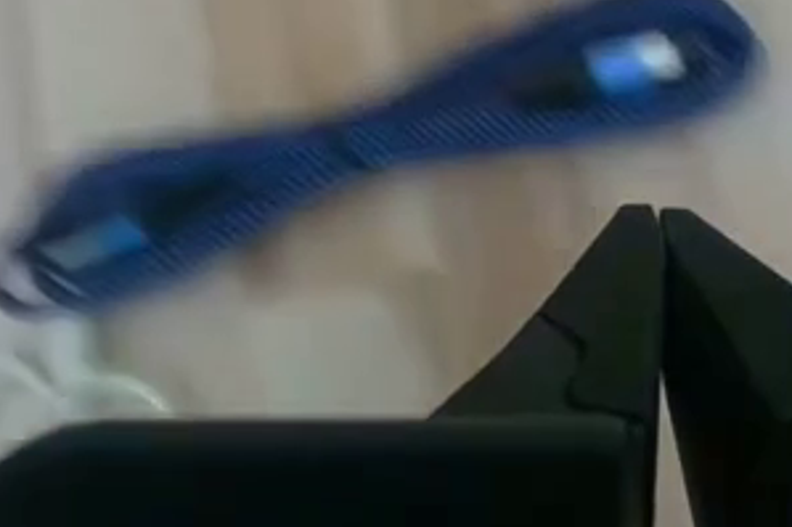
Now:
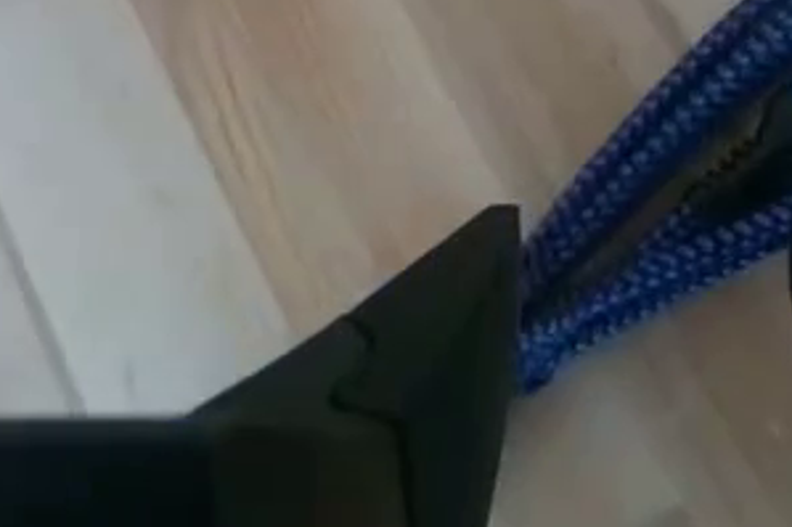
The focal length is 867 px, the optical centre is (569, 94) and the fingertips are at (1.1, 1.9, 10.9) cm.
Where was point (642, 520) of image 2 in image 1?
[406, 270]
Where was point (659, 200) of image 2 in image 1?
[486, 87]
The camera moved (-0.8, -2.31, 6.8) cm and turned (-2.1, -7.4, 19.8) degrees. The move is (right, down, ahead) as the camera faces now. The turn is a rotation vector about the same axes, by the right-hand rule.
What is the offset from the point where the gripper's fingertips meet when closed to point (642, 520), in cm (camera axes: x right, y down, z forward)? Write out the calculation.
Same point in image 1: (406, 270)
Lens distortion: small
With the camera's turn undone = (406, 270) rotated by (2.1, 7.4, -19.8) degrees = (581, 261)
Shift in y = 261 - 520 = -259 px
Pixels from centre = 261 - 94 = 167 px
Depth = (focal length × move down - pixels from centre × move ahead) / shift = (867 × (-2.31) - 167 × 6.8) / (-259) = (-2002.77 - 1135.6) / (-259) = -3138.37 / (-259) = 12.1 cm
Right of the camera = (x - centre x) × depth / focal length = (642 - 569) × 12.1 / 867 = 1.0 cm
Down from the camera = (y - centre y) × depth / focal length = (520 - 94) × 12.1 / 867 = 5.9 cm
Offset = (right, down, depth) - fingertips = (1.0, 5.9, 12.1) - (1.1, 1.9, 10.9) = (-0.1, 4.0, 1.2) cm
Would the fingertips close on that exact spot? no
